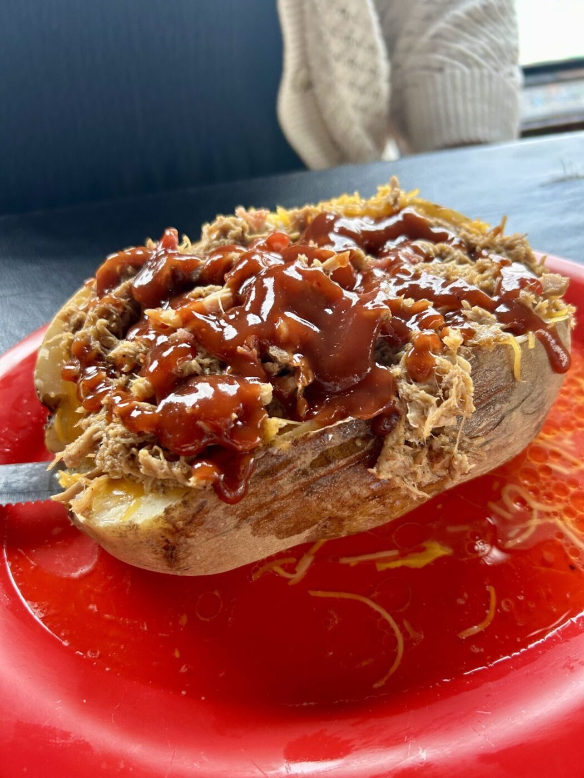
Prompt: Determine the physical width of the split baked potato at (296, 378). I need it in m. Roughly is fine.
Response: Looks like 0.08 metres.

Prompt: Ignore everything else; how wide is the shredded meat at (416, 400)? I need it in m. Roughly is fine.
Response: My estimate is 0.07 metres.

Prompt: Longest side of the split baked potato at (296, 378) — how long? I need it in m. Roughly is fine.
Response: I'd guess 0.13 metres.

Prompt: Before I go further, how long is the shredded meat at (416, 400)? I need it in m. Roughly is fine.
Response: Roughly 0.12 metres.

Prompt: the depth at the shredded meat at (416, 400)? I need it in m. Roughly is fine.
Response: Approximately 0.20 metres.

